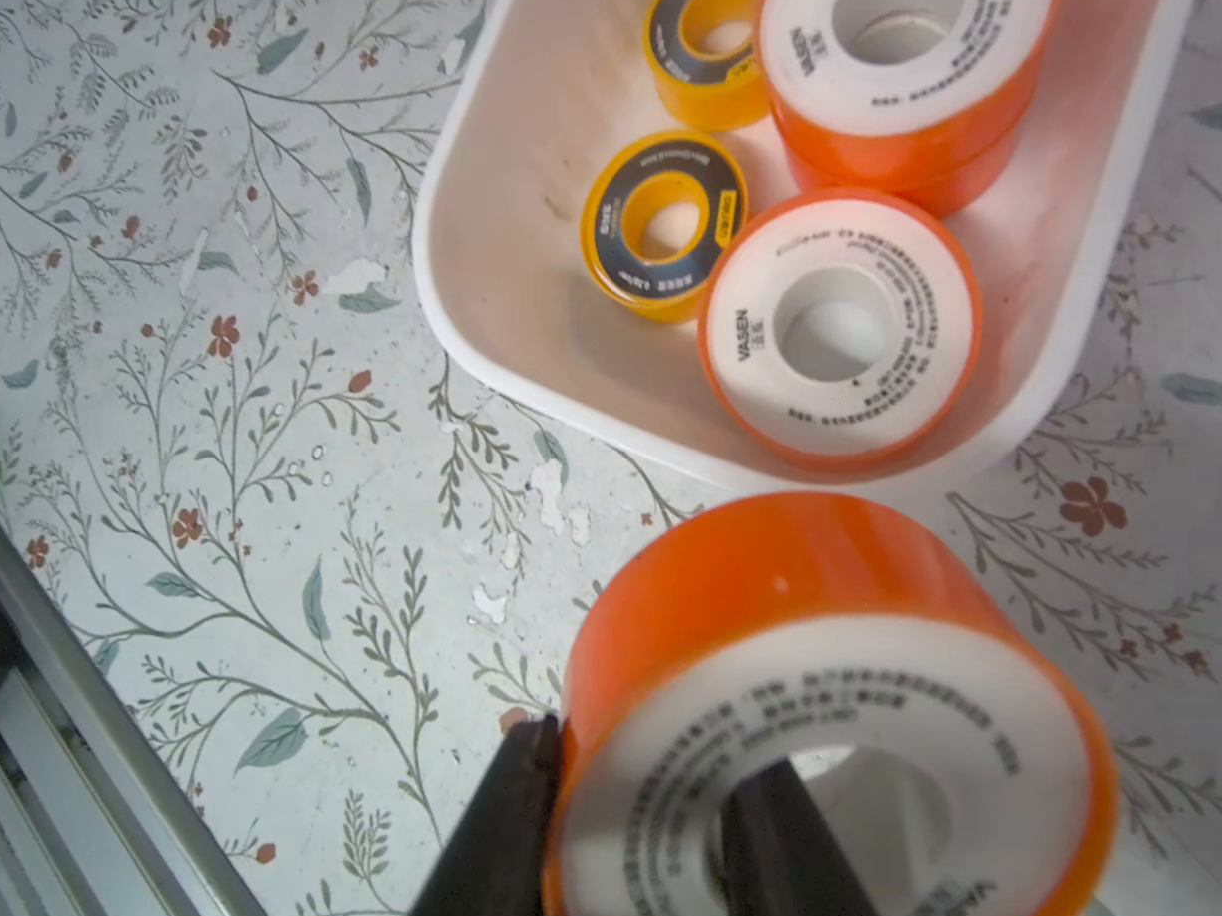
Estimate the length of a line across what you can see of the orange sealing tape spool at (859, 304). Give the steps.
Physical span ~ 7.1 cm
Opposite edges: (752, 434), (932, 218)
Span in pixels = sqrt((932 - 752)**2 + (434 - 218)**2) = 281 px
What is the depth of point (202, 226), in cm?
32.2
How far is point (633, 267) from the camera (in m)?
0.213
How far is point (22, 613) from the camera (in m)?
0.302
